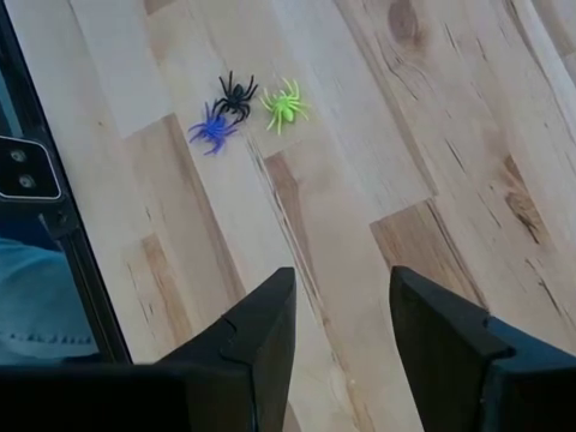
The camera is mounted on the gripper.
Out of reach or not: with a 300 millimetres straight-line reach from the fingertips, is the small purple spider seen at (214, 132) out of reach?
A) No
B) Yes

A)

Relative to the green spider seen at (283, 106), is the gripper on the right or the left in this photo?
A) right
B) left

A)

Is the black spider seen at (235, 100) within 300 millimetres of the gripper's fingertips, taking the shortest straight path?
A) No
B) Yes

B)

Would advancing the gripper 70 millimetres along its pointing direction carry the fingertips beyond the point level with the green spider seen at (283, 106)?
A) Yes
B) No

B)

